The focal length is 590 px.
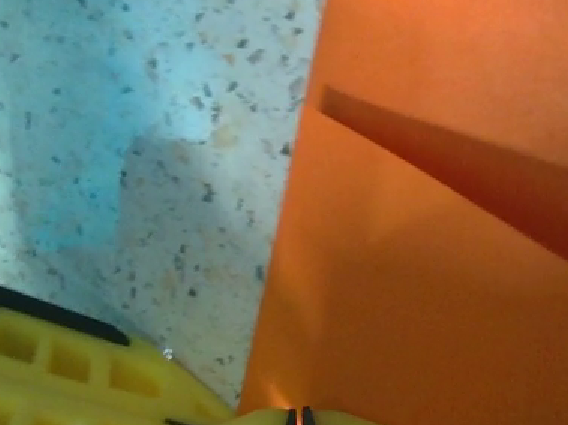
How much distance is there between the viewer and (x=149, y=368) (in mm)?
113

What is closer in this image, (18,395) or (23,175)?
(18,395)

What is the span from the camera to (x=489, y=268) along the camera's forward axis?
2.48 inches

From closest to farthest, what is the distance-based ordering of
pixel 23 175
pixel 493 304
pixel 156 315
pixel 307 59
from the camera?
pixel 493 304 → pixel 307 59 → pixel 156 315 → pixel 23 175

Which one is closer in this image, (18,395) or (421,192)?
(421,192)

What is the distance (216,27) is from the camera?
0.096 metres

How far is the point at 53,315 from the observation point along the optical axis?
0.113 meters

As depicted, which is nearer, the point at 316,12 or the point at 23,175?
the point at 316,12

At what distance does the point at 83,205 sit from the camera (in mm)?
132

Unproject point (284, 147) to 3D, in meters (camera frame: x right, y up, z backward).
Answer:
(0.000, 0.010, -0.093)

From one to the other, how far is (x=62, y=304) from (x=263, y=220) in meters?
0.075

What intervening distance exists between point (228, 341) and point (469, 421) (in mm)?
54

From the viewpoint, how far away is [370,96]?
0.080m

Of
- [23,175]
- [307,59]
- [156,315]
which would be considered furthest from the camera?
[23,175]

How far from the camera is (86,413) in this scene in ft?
0.302

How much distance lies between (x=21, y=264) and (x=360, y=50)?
0.116 meters

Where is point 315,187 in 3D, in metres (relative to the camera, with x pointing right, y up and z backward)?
(0.004, 0.003, -0.083)

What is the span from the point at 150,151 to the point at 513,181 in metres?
0.069

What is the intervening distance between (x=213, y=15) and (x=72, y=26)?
4.0 cm

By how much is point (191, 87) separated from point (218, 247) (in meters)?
0.029

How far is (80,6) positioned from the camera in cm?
11.6

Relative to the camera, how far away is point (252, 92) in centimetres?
9.4

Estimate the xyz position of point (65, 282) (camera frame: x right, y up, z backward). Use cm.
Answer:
(-5.4, -1.7, -14.4)
